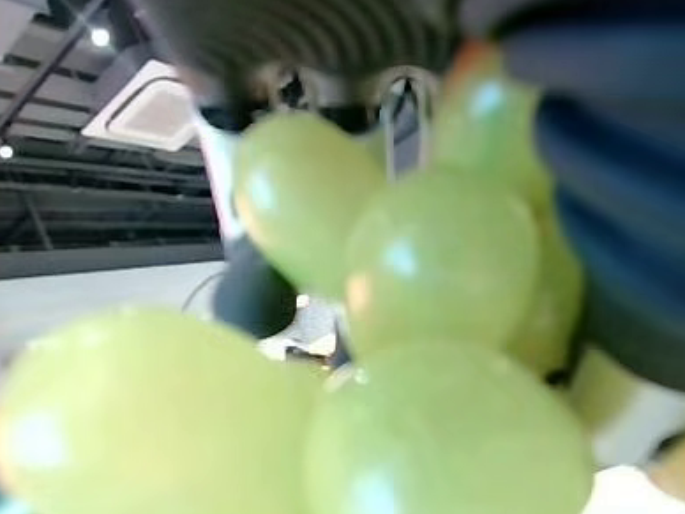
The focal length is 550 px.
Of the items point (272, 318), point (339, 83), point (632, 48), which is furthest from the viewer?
point (272, 318)

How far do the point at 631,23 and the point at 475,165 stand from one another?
35 millimetres

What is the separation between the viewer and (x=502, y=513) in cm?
5.6

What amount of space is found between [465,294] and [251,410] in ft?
0.101

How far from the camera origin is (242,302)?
11.6 centimetres

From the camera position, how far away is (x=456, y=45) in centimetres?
8.6

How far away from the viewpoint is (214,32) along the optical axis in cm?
8.6

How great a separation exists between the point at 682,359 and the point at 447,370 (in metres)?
0.028

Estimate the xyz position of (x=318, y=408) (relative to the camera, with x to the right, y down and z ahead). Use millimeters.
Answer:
(-3, 19, 67)

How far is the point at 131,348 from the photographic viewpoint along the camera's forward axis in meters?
0.065

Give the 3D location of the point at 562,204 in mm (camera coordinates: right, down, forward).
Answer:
(27, -7, 68)

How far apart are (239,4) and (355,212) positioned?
0.033 metres

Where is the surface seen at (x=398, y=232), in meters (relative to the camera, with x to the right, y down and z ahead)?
(0.008, -0.003, 0.076)

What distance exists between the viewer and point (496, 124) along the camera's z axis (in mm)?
82

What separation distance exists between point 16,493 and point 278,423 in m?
0.029

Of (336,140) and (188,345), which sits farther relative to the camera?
(336,140)

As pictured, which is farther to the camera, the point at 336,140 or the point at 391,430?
the point at 336,140

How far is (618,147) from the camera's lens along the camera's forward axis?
2.26 inches

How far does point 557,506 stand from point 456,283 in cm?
3.0

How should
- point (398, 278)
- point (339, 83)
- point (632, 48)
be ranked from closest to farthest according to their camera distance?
point (632, 48) < point (398, 278) < point (339, 83)

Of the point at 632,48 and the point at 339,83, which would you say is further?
the point at 339,83

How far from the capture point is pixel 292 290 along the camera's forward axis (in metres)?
0.116

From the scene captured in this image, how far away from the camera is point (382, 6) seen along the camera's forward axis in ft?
0.254
